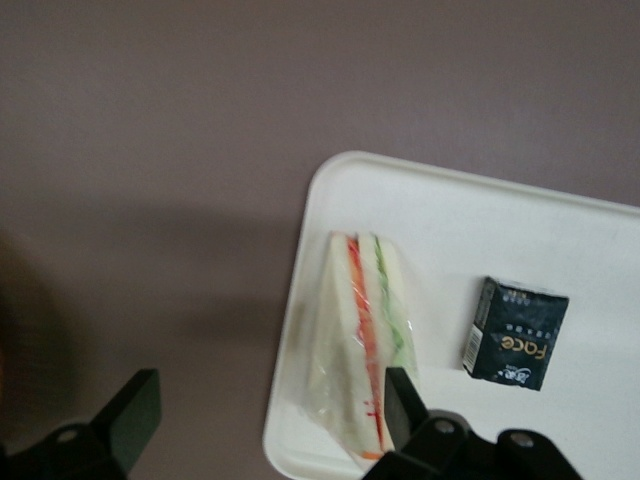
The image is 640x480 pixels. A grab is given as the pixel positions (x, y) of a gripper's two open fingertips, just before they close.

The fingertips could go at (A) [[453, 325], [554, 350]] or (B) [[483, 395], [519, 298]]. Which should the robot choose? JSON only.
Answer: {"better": "A", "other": "finger_hits_object"}

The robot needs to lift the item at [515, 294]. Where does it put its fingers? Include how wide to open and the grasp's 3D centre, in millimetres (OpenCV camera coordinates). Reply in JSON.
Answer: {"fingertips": [[453, 326], [569, 294]], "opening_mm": 90, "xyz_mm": [143, 49, 293]}

